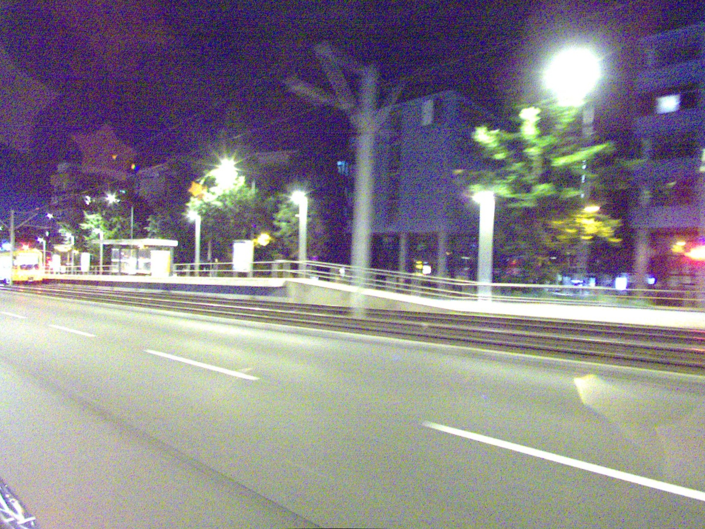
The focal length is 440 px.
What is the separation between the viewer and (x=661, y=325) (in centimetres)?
1197

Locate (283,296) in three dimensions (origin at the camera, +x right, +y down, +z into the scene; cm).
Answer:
(-340, 153, 2155)

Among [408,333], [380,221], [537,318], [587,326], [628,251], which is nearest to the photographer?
[408,333]

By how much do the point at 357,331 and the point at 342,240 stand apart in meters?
68.9

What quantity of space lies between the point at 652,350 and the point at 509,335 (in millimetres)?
2462

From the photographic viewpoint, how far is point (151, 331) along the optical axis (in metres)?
10.4

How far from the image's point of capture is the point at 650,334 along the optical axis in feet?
34.4

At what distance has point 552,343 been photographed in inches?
347

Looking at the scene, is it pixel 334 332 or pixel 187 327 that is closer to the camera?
pixel 334 332

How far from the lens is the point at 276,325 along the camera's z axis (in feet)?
38.8

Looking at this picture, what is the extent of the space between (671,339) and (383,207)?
42.4 metres

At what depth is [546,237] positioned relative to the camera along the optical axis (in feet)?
82.8

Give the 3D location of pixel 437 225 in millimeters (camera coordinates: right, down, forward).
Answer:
(8768, -3948, 45877)

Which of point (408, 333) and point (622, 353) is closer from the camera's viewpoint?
point (622, 353)

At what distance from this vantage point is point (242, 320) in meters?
12.9

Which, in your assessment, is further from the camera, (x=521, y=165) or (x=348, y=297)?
(x=521, y=165)

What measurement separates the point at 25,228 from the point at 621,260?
188 feet

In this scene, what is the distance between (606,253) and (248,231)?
113 feet

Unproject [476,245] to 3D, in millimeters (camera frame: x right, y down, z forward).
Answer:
(14315, -2085, 51323)

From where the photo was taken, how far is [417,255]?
5517cm

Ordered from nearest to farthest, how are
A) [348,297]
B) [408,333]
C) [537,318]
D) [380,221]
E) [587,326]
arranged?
1. [408,333]
2. [587,326]
3. [537,318]
4. [348,297]
5. [380,221]

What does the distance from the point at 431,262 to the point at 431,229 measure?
810 cm

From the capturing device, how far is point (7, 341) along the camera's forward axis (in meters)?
9.36
